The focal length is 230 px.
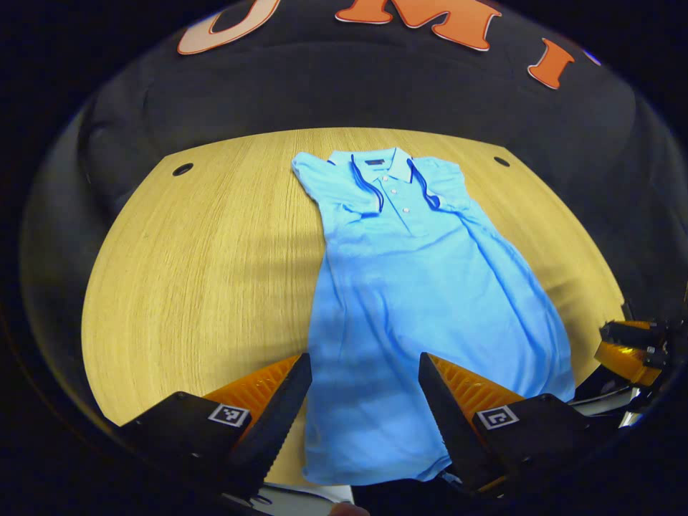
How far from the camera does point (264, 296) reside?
24.9cm

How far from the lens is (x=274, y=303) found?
0.24 metres

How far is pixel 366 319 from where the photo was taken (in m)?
0.23

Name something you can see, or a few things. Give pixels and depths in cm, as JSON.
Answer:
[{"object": "wooden table", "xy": [195, 271], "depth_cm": 26.1}, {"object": "light blue polo shirt", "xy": [409, 287], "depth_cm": 25.4}]

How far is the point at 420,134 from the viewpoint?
0.55 metres

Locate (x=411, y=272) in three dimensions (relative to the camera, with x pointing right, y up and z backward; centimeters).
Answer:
(8.1, -2.0, -26.6)

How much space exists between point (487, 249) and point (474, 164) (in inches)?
13.00

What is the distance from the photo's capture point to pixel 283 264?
0.900 ft

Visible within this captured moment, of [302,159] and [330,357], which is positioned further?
[302,159]

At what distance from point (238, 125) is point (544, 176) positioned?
1.11 meters

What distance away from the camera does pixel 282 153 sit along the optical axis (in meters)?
0.44

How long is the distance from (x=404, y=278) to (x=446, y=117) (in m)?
0.59

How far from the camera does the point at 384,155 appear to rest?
0.43m

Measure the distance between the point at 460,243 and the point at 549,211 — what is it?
359 millimetres

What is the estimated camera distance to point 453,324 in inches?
8.98

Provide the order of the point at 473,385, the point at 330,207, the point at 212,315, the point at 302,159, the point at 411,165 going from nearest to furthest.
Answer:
the point at 473,385, the point at 212,315, the point at 330,207, the point at 302,159, the point at 411,165

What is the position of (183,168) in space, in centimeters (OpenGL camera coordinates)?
(-40.0, 24.9, -41.9)

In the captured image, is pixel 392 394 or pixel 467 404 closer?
pixel 467 404
